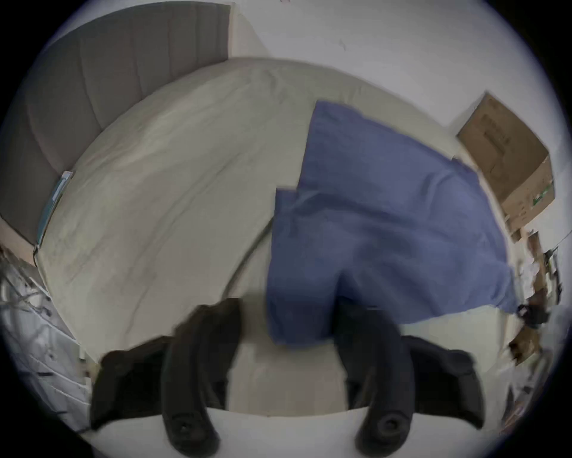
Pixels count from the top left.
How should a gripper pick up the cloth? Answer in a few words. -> Pinch an edge and lift gently.
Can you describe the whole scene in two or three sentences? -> A wide-angle view looks down on a bed with a pale cover and a padded headboard, with a blue cloth spread over part of it. Two dark gripper fingers reach in from the bottom, close to the cloth. A cardboard box and some clutter sit beyond the bed on the right.
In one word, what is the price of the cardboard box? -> Unknown
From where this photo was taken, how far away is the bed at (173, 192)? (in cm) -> 12.7 cm
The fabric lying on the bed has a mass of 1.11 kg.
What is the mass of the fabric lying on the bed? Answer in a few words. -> 1.11 kg
